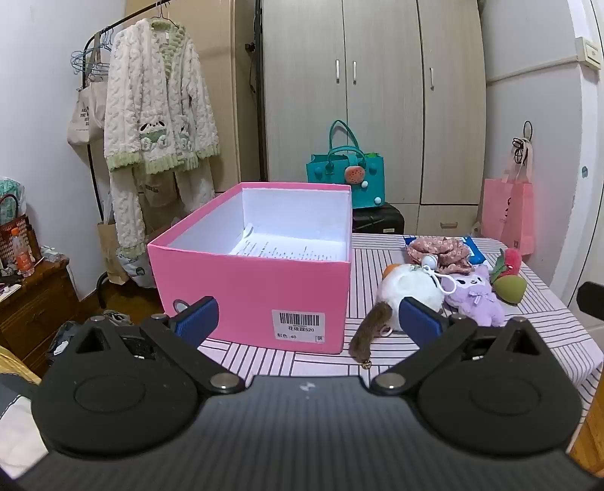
Compute the depth of the barcode label @ column 298, row 326 in camera coordinates.
Answer: 26.3 centimetres
Estimate depth: the point at column 260, row 367.
Answer: 26.0 centimetres
Estimate depth: the point at column 469, row 18.
Answer: 89.3 centimetres
The point at column 358, row 112 — depth?
Answer: 113.9 centimetres
Which object lies further away from the lens, the point at column 284, row 380 or the point at column 403, row 50?
Answer: the point at column 403, row 50
the depth at the point at column 377, row 64?
Answer: 105.0 centimetres
